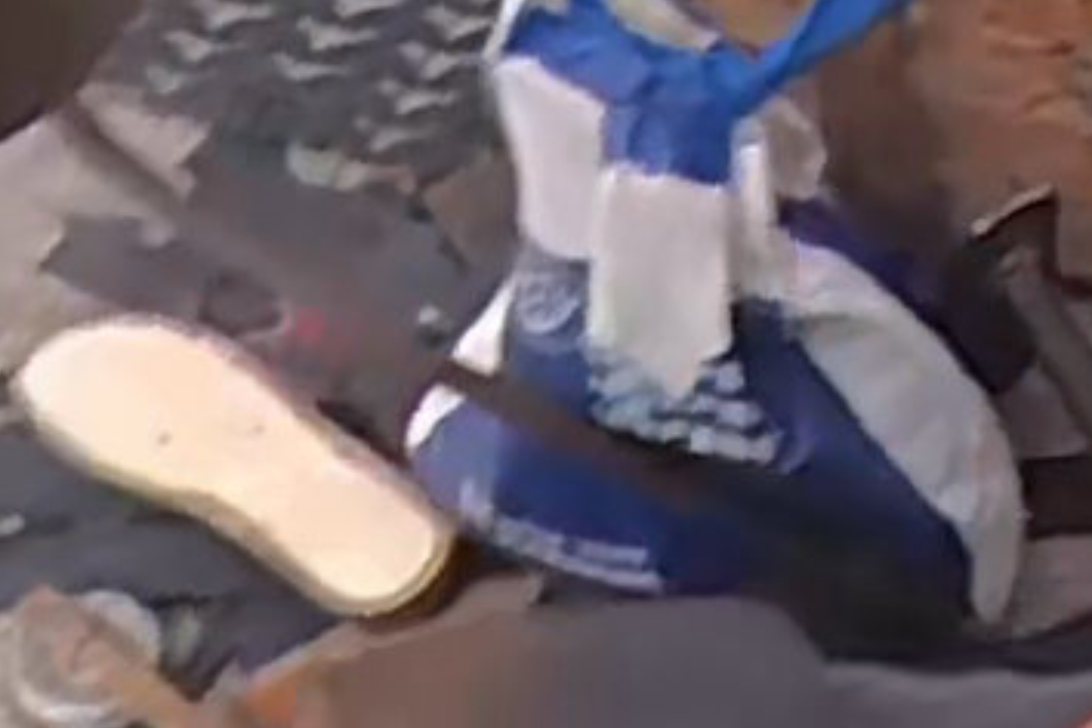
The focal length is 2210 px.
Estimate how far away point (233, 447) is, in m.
0.98
